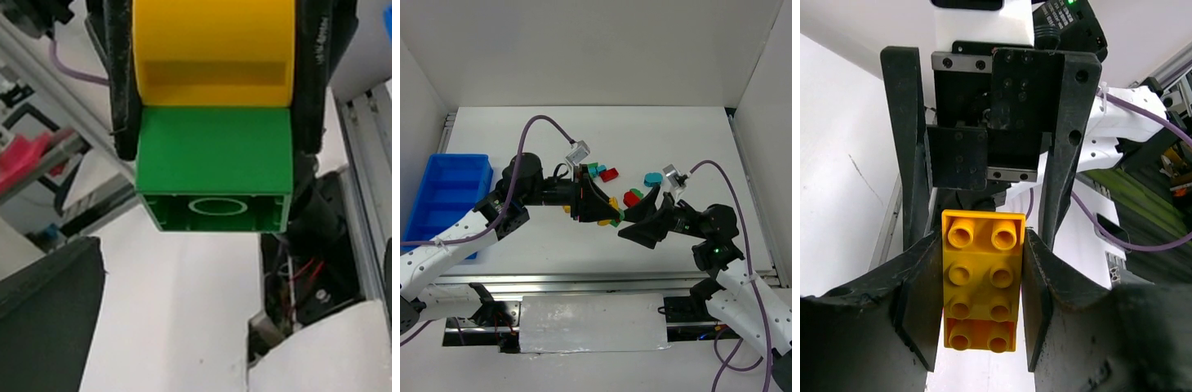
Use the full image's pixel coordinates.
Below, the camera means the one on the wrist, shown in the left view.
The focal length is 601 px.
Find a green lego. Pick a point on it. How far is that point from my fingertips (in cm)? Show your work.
Where the fingertips would meet: pixel (241, 251), depth ~ 14.9 cm
Green lego: pixel (217, 171), depth ~ 11.9 cm
Forward = object depth - fingertip depth = 11.9 - 14.9 = -3.0 cm
Right of the fingertips ~ -0.4 cm
Down from the fingertips ~ -2.0 cm
Straight-line distance = sqrt(forward**2 + right**2 + down**2) = sqrt((-3.0)**2 + (-0.4)**2 + (-2.0)**2) = 3.6 cm
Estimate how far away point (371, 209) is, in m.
0.636
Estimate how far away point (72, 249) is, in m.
0.131
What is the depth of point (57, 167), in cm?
146.5
